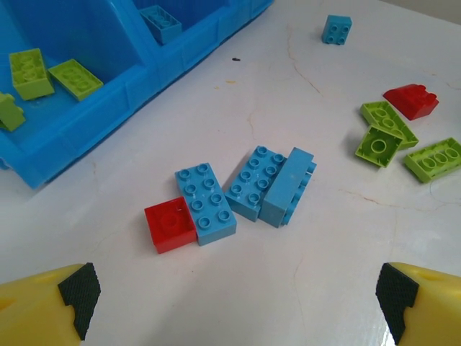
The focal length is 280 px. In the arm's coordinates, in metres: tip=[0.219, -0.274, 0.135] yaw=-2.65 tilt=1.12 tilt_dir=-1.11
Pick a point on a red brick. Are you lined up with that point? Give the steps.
Red brick: at (170, 225)
Where the gripper would land, going straight down: (225, 336)
Gap right in the picture: about -0.043 m
Gap up in the picture: about 0.068 m
Picture right, in the arm's axes = (cos(yaw), sin(yaw)) = (cos(-2.65), sin(-2.65)) = (-0.882, -0.472)
Picture up, in the arm's axes = (-sin(yaw), cos(yaw)) = (0.472, -0.882)
Move = gap right * picture right + gap up * picture up = -0.043 * (-0.882, -0.472) + 0.068 * (0.472, -0.882) = (0.070, -0.040) m
Goal = tip + move = (0.219, -0.274) + (0.070, -0.040) = (0.289, -0.314) m
Length of the move = sqrt(0.070^2 + (-0.040)^2) = 0.081 m
Lined up (within 0.02 m)? 0.081 >= 0.02, so no
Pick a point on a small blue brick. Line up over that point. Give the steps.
Small blue brick: at (336, 29)
Where the gripper would land, going straight down: (225, 336)
Gap right in the picture: about 0.151 m
Gap up in the picture: about 0.371 m
Picture right, in the arm's axes = (cos(yaw), sin(yaw)) = (cos(-2.65), sin(-2.65)) = (-0.882, -0.472)
Picture up, in the arm's axes = (-sin(yaw), cos(yaw)) = (0.472, -0.882)
Move = gap right * picture right + gap up * picture up = 0.151 * (-0.882, -0.472) + 0.371 * (0.472, -0.882) = (0.042, -0.398) m
Goal = tip + move = (0.219, -0.274) + (0.042, -0.398) = (0.261, -0.672) m
Length of the move = sqrt(0.042^2 + (-0.398)^2) = 0.400 m
Lined up to begin with (within 0.02 m)? 0.400 >= 0.02, so no
